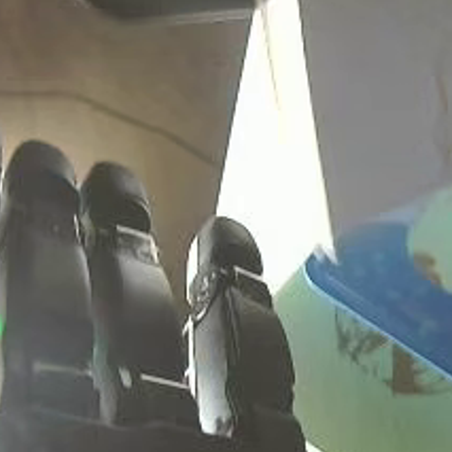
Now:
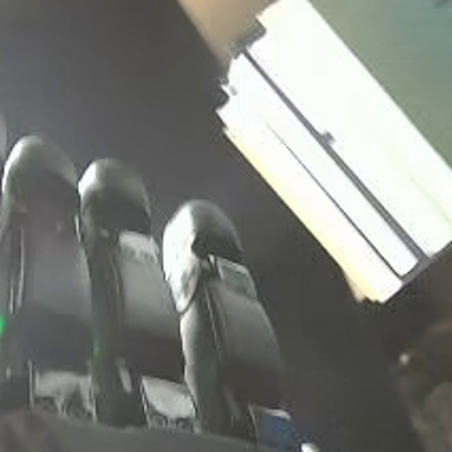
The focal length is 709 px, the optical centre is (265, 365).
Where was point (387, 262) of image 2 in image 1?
out of view
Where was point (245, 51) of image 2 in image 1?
hidden
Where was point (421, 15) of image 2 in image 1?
[341, 372]
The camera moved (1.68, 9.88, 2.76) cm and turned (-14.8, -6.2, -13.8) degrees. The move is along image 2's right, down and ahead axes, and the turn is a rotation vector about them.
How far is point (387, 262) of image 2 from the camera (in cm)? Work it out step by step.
Match in image 1: out of view, so can't triangulate
Estimated depth ≈ 49.6 cm
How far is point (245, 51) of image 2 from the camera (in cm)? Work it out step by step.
Match in image 1: hidden, so can't triangulate
Estimated depth ≈ 46.4 cm
